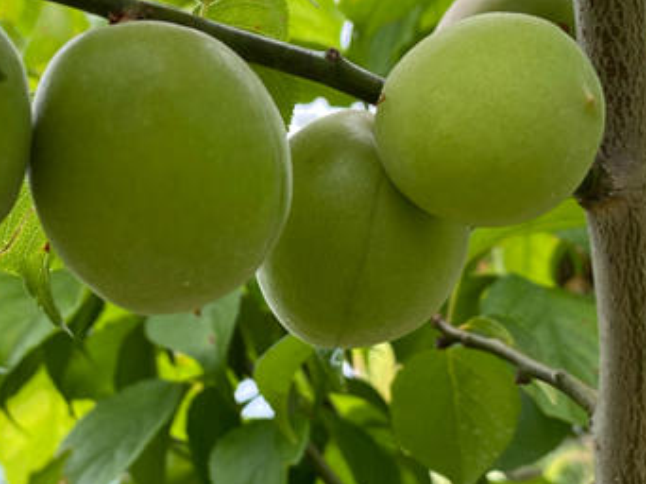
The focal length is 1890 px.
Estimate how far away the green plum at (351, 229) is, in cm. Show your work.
Endpoints: (351, 109), (351, 349)
Actual size ≈ 3.7 cm
Size in the image = 349 - 109 = 240 px
Depth = focal length · actual size / size in the image = 1890 · 3.7 / 240 = 29.1 cm
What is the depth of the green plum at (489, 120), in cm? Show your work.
Endpoints: (374, 120), (605, 120)
Actual size ≈ 3.3 cm
Size in the image = 605 - 374 = 231 px
Depth = focal length · actual size / size in the image = 1890 · 3.3 / 231 = 27.0 cm
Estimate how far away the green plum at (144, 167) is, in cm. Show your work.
Endpoints: (160, 22), (160, 315)
Actual size ≈ 4.0 cm
Size in the image = 315 - 22 = 293 px
Depth = focal length · actual size / size in the image = 1890 · 4.0 / 293 = 25.8 cm
